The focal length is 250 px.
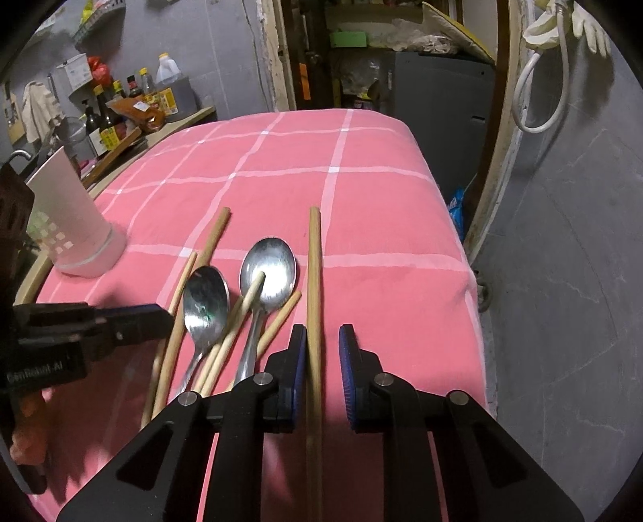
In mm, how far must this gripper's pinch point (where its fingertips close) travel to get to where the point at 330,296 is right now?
24

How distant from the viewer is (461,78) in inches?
26.15

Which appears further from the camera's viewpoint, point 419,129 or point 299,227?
point 419,129

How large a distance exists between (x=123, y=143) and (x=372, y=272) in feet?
1.969

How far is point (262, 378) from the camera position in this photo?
0.257 ft

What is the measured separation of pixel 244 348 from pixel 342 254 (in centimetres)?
8.3

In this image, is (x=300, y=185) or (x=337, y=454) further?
(x=300, y=185)

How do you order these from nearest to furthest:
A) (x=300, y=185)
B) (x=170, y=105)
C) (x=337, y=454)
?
(x=337, y=454), (x=300, y=185), (x=170, y=105)

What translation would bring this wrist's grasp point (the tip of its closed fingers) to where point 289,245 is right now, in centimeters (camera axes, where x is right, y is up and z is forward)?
(-2.1, 5.2, 4.1)

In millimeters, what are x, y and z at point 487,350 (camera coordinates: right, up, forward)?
(662, -323, 770)

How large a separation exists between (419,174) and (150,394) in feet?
0.896

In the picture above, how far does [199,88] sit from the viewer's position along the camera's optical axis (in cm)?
57.7

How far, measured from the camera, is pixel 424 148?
0.960 metres

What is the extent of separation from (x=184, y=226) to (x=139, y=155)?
42.8 cm

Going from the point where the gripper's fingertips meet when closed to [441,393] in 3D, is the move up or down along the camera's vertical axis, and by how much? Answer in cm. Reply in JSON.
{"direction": "down", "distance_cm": 2.4}

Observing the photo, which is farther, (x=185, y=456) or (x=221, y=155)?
(x=221, y=155)

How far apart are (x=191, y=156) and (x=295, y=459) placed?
1.163ft

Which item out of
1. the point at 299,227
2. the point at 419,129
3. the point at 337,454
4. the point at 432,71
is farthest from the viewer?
the point at 419,129

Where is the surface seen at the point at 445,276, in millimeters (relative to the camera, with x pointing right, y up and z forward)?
(79, -5, 140)

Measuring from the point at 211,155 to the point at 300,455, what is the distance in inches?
12.82

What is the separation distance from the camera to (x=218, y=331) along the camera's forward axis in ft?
0.391

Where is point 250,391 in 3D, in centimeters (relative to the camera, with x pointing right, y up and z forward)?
(-2.2, -4.0, 7.1)

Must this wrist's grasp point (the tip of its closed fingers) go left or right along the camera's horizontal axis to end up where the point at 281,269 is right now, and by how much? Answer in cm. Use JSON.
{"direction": "left", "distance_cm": 2.4}

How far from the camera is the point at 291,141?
0.890 ft

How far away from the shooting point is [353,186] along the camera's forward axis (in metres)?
0.201

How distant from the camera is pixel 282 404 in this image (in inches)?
2.73

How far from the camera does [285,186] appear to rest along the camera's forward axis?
213 mm
